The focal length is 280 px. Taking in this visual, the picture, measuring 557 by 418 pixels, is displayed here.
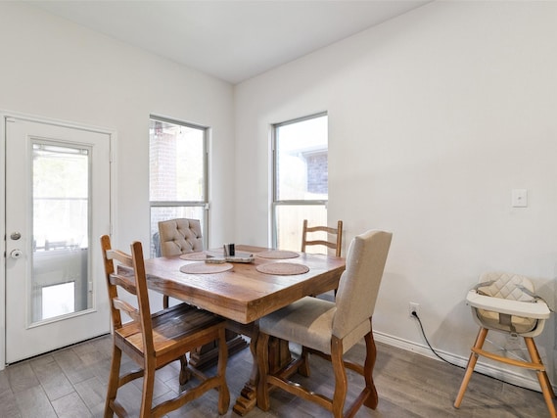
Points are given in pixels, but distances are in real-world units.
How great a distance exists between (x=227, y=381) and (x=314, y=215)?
5.99 feet

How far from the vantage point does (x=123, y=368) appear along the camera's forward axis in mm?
2123

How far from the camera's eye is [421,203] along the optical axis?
244cm

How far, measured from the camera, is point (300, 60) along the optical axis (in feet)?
10.5

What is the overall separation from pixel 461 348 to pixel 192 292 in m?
2.11

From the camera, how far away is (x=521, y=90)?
2.03 metres

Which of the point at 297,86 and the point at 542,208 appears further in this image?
the point at 297,86

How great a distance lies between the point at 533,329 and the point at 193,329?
1.91 m

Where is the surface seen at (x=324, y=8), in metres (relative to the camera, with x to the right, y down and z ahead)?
(0.38, -1.69, 2.41)

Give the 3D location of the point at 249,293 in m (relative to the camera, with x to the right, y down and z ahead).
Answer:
(-0.14, 0.40, 1.35)

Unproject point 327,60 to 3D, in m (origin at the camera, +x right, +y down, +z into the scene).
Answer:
(0.50, -1.55, 2.98)

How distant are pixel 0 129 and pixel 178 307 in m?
1.93

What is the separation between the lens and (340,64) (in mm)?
2890

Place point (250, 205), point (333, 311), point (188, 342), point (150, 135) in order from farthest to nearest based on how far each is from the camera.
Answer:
point (250, 205), point (150, 135), point (333, 311), point (188, 342)

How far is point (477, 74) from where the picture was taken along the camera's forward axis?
7.16 ft

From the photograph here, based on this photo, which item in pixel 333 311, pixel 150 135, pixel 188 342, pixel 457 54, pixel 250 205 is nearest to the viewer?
pixel 188 342

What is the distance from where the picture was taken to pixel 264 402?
5.53 ft

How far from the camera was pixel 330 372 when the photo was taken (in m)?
2.11

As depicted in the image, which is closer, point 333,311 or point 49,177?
point 333,311

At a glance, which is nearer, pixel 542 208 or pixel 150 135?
pixel 542 208

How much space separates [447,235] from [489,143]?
736 millimetres

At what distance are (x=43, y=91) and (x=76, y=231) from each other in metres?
1.21

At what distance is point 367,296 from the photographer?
1.57 meters
